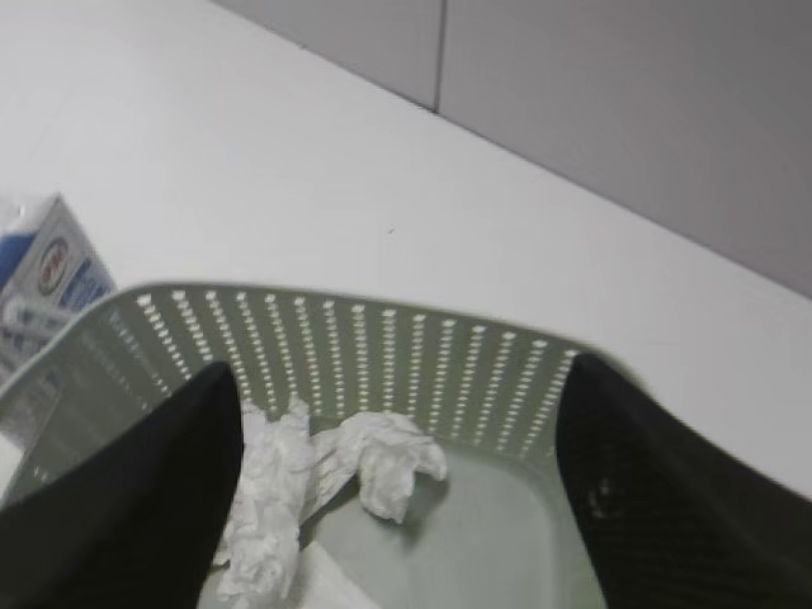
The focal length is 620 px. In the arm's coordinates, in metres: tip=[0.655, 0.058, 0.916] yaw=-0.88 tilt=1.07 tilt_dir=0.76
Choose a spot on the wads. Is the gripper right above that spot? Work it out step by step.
Wads: at (317, 489)
Where the gripper would land: (443, 584)
Gap right in the picture ≈ -0.050 m
Gap up in the picture ≈ 0.035 m
Picture right, in the arm's axes = (cos(yaw), sin(yaw)) = (cos(-0.88), sin(-0.88)) = (0.637, -0.771)
Picture up, in the arm's axes = (-sin(yaw), cos(yaw)) = (0.771, 0.637)
Move = gap right · picture right + gap up · picture up = -0.050 · (0.637, -0.771) + 0.035 · (0.771, 0.637) = (-0.005, 0.061) m
New position = tip + move = (0.655, 0.058) + (-0.005, 0.061) = (0.650, 0.119) m
Length of the move = √((-0.005)² + 0.061²) = 0.061 m
Lined up (within 0.02 m)? 0.061 ≥ 0.02, so no
